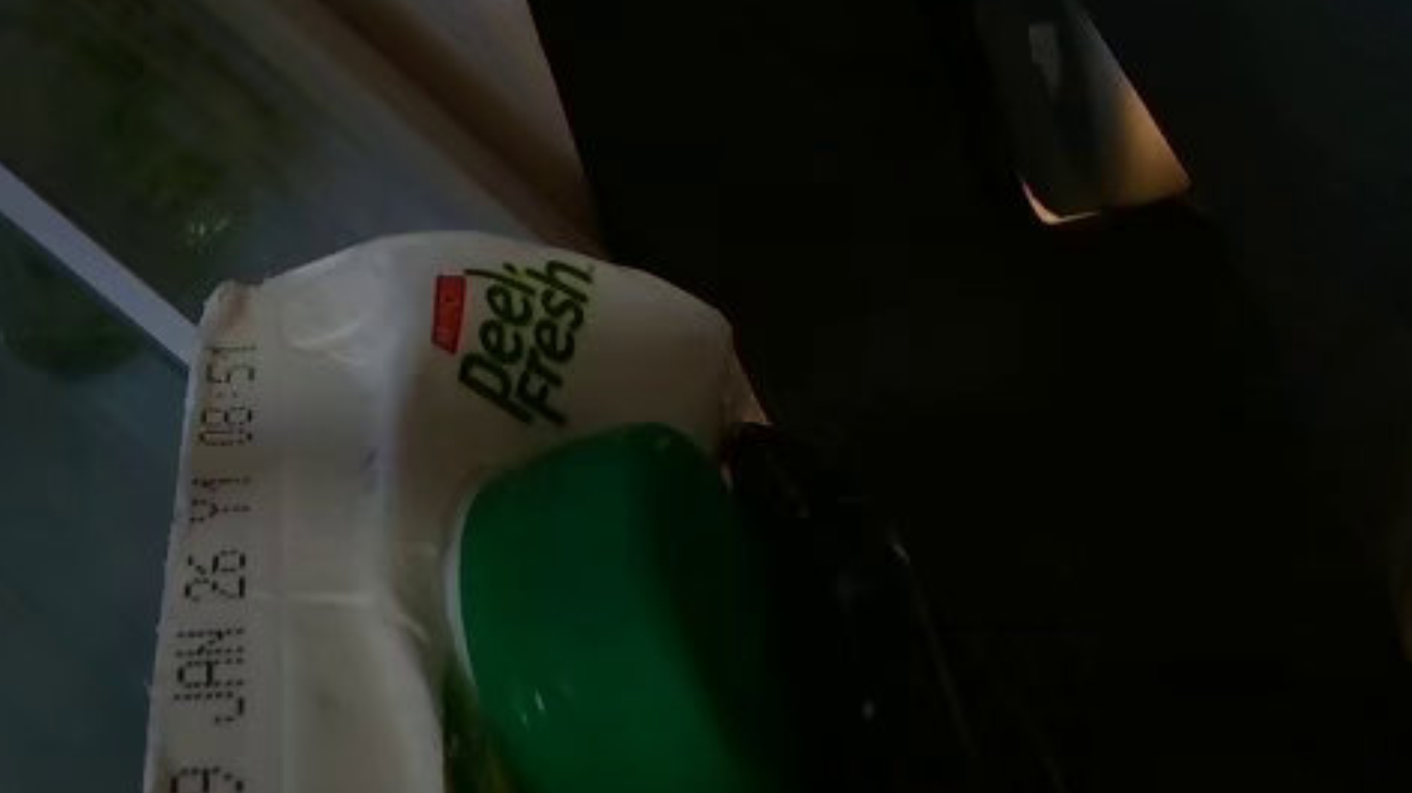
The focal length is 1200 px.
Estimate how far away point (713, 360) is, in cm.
9.4
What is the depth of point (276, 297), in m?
0.095
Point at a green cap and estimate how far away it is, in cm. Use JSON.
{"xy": [617, 623], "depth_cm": 6.9}
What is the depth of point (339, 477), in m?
0.080
